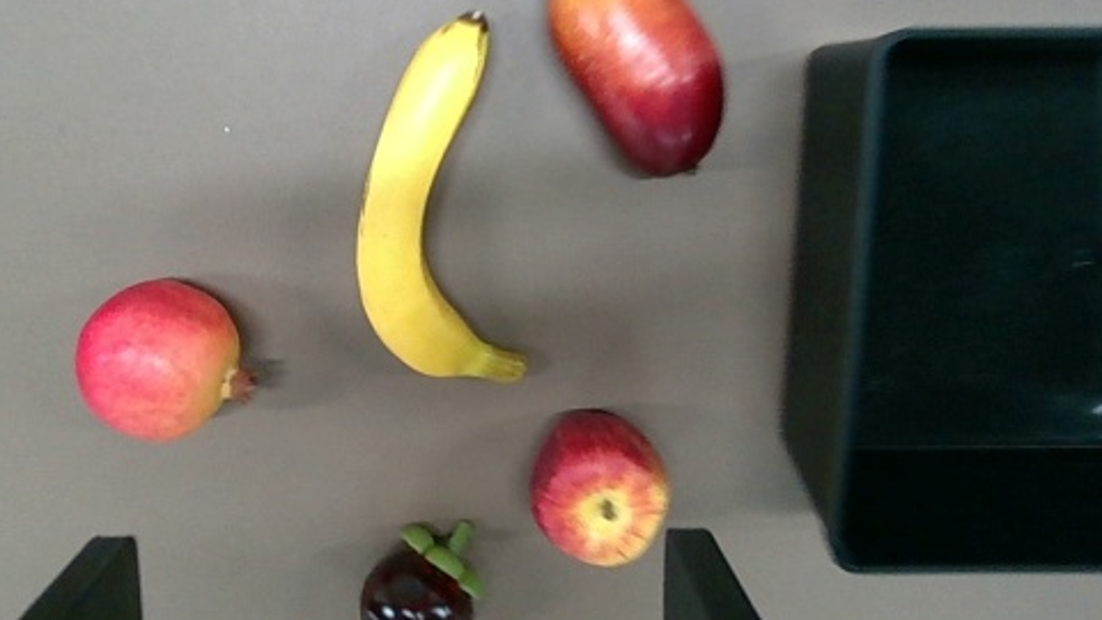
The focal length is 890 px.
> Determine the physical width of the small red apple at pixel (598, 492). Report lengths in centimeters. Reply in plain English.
Close to 6.7 centimeters.
